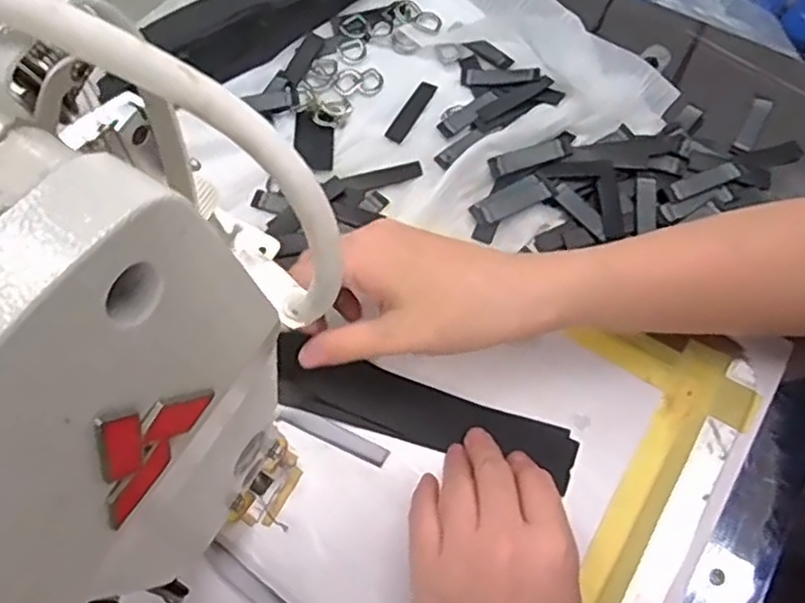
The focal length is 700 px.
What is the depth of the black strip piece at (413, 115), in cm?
44.6
